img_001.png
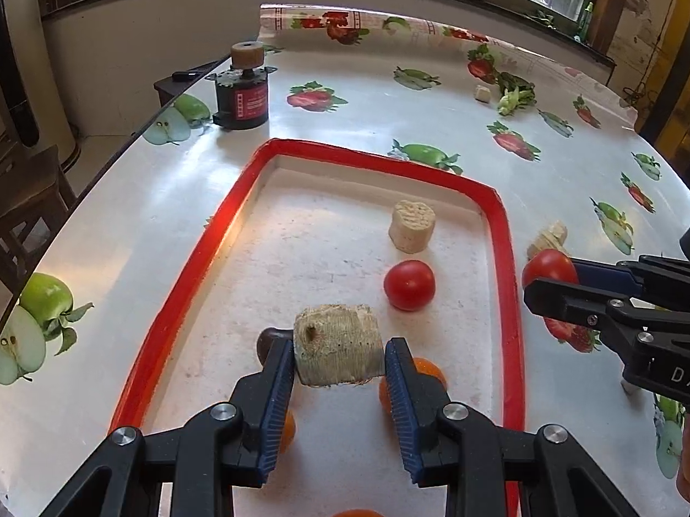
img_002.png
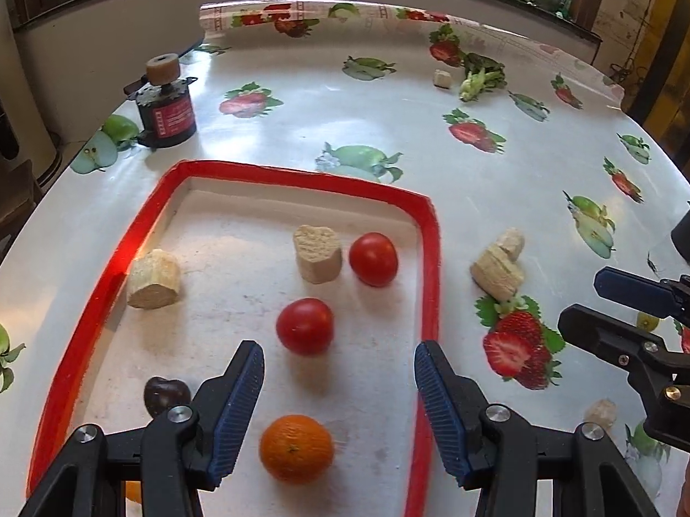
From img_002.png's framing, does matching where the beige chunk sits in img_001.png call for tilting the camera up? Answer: yes
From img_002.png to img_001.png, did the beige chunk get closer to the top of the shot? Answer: no
